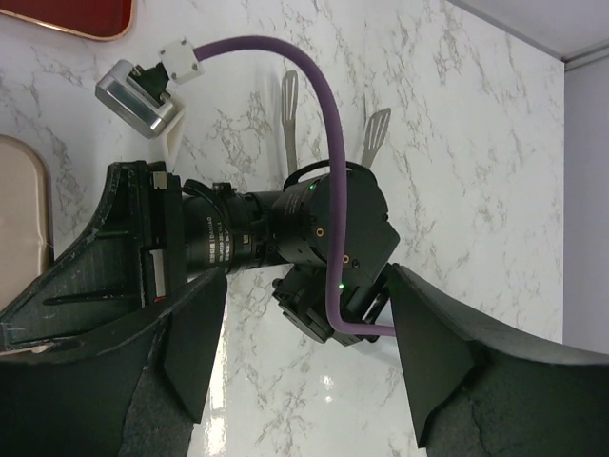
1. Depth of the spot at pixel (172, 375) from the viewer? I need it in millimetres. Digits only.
93
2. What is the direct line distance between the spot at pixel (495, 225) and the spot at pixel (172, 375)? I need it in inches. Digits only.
25.3
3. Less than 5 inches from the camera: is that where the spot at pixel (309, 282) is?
no
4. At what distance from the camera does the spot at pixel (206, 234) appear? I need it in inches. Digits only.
9.1
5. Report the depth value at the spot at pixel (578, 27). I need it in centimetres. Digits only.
67.5
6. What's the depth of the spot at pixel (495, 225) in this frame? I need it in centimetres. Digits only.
63.1
